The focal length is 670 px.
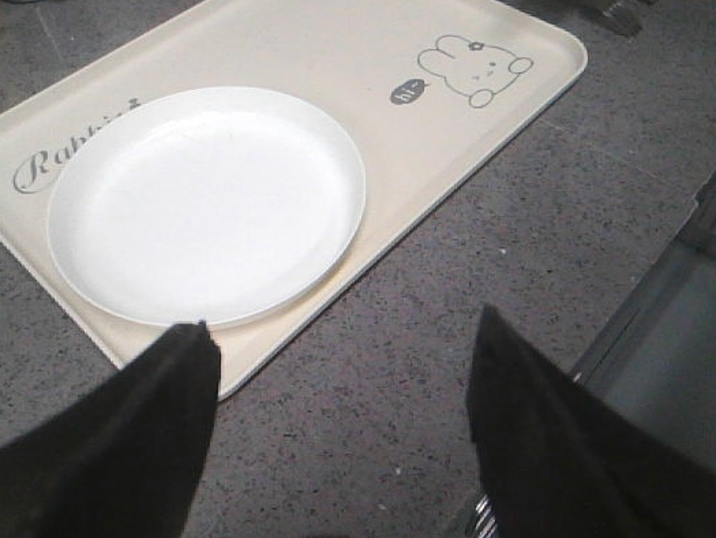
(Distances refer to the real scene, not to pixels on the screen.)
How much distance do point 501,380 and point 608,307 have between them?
270mm

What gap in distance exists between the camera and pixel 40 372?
34.5 cm

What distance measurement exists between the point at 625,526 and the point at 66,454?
6.0 centimetres

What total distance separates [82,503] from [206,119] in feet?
1.277

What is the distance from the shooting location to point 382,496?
30.6 centimetres

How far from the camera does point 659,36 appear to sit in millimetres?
488

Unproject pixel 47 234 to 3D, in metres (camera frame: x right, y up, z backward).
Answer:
(-0.171, 0.019, -0.365)

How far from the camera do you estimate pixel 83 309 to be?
0.359 metres

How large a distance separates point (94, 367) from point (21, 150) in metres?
0.180

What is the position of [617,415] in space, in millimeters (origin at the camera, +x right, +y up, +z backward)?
(33, -19, -89)

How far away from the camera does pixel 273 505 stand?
0.305 m

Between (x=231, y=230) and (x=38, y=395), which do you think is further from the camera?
(x=231, y=230)

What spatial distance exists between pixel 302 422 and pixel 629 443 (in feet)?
0.840

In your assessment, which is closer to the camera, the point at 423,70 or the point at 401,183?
the point at 401,183

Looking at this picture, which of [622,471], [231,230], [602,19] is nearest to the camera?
[622,471]

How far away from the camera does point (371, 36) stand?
19.60 inches

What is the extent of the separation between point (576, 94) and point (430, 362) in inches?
9.04

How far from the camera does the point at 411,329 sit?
0.354 metres

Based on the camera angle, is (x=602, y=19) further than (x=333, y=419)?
Yes

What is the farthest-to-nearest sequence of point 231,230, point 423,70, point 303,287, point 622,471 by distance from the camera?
point 423,70
point 231,230
point 303,287
point 622,471

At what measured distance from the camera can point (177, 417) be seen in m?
0.102

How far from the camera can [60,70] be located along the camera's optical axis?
488 mm

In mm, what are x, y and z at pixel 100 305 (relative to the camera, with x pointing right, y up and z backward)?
(-132, -18, -344)
